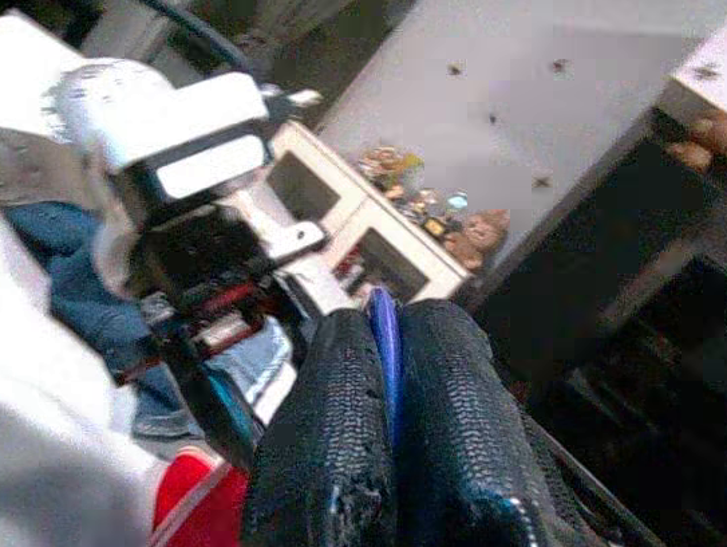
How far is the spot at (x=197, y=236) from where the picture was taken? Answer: 7.5 in.
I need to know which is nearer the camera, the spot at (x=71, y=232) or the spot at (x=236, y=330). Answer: The spot at (x=236, y=330).
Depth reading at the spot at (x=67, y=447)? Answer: 13.0 in.
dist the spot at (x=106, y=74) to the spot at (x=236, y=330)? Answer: 4.1 in.
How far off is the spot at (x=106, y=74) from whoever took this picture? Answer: 7.4 in.
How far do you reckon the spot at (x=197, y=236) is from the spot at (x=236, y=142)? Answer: 1.6 in.
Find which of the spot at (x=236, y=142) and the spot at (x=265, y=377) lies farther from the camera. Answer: The spot at (x=265, y=377).
